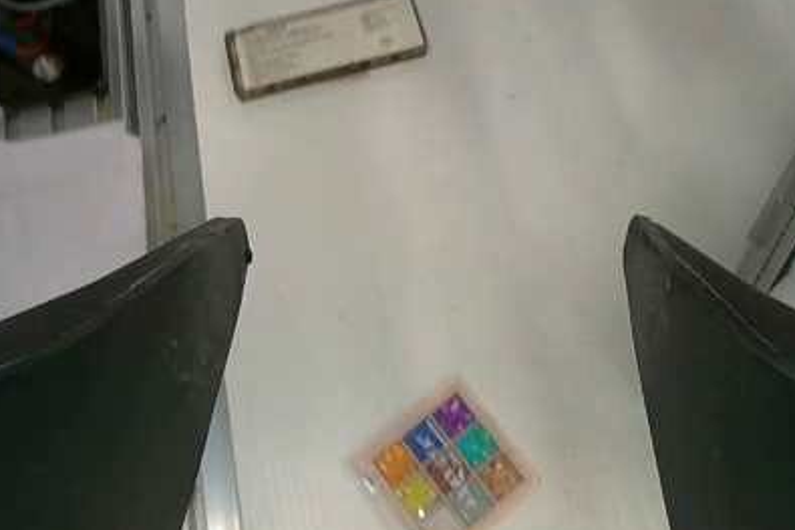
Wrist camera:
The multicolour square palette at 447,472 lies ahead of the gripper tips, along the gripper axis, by 4.6 cm.
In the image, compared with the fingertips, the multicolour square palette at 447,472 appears lower.
